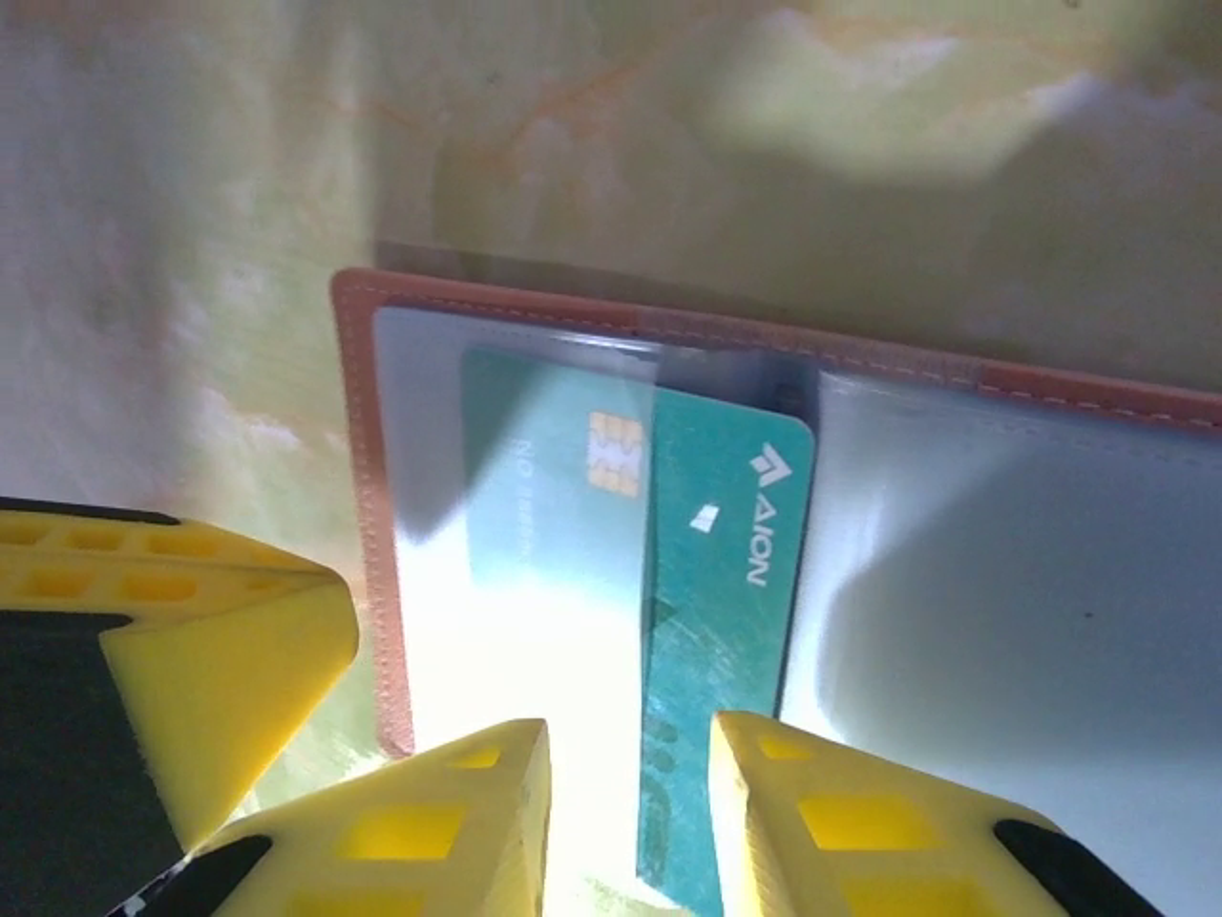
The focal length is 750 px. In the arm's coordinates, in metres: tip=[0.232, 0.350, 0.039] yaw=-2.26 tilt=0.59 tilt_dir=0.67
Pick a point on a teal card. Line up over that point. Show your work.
Teal card: at (726, 612)
Spot straight below the gripper: (687, 689)
Offset right in the image ≈ 0.006 m
Offset up in the image ≈ 0.014 m
Image right, in the arm's axes = (cos(yaw), sin(yaw)) = (cos(-2.26), sin(-2.26)) = (-0.636, -0.772)
Image up, in the arm's axes = (-sin(yaw), cos(yaw)) = (0.772, -0.636)
Move = offset right × image right + offset up × image up = 0.006 × (-0.636, -0.772) + 0.014 × (0.772, -0.636) = (0.007, -0.014) m
Goal = tip + move = (0.232, 0.350) + (0.007, -0.014) = (0.239, 0.336) m
Distance to move = √(0.007² + (-0.014)²) = 0.016 m
Already lined up (within 0.02 m)? 0.016 < 0.02, so yes
